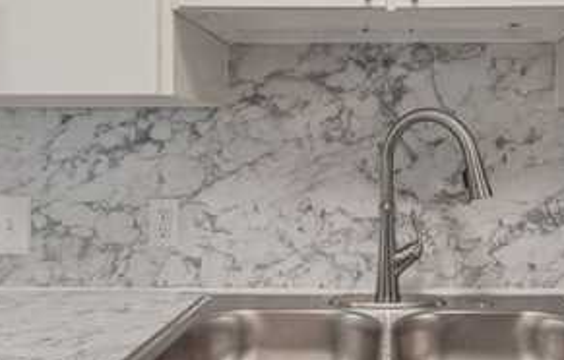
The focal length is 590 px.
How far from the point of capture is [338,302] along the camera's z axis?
4.14 ft

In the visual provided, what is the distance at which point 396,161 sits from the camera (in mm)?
1318

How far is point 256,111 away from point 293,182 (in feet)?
0.60

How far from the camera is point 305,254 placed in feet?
4.49

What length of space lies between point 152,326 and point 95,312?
17cm

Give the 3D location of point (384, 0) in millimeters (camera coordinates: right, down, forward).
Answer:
(176, -305, 975)

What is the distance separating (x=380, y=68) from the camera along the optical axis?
131 centimetres

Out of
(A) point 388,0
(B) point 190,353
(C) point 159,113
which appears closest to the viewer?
(A) point 388,0

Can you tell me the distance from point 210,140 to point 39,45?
1.38 ft

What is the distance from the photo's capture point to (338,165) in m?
1.35

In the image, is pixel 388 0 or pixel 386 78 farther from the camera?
pixel 386 78

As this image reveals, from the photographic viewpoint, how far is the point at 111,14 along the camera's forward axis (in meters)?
1.06

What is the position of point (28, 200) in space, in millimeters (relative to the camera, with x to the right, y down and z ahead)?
(-564, 42, 1475)

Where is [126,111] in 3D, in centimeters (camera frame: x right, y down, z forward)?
(-34, -16, 143)

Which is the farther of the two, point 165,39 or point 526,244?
point 526,244

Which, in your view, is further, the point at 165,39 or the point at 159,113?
the point at 159,113

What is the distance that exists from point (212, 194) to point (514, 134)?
0.70 metres

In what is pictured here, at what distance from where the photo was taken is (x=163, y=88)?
1070 millimetres

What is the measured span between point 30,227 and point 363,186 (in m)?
0.77

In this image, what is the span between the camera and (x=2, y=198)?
149 cm

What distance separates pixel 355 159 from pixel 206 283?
1.45 ft

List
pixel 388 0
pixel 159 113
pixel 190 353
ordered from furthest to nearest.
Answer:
1. pixel 159 113
2. pixel 190 353
3. pixel 388 0

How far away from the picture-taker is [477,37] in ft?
4.07
